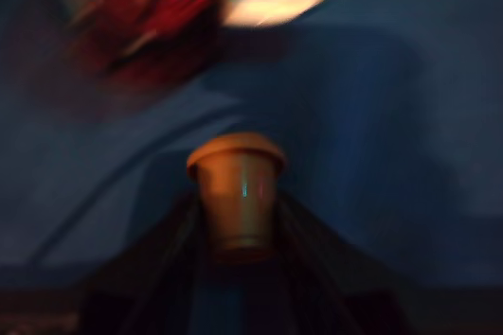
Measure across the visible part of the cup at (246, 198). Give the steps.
True size ≈ 3.5 cm
Opposite edges: (227, 135), (265, 258)
Size in pixels = √((265 − 227)² + (258 − 135)²) = 129 px
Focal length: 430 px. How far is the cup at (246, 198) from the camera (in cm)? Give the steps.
Distance = focal length × true size / size in pixels = 430 × 3.5 / 129 = 11.7 cm
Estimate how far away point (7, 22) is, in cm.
17.8
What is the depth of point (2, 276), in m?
0.13
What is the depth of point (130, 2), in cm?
12.5
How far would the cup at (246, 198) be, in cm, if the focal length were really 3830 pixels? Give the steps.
Distance = focal length × true size / size in pixels = 3830 × 3.5 / 129 = 103.9 cm
